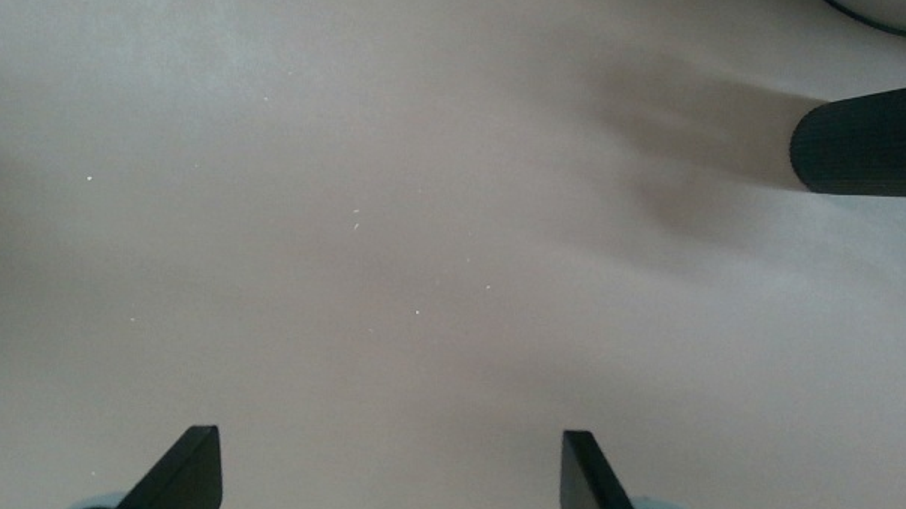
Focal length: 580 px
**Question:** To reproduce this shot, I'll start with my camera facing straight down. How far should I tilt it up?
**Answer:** 9°.

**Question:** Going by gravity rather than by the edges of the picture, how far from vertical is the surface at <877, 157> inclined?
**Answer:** 11°.

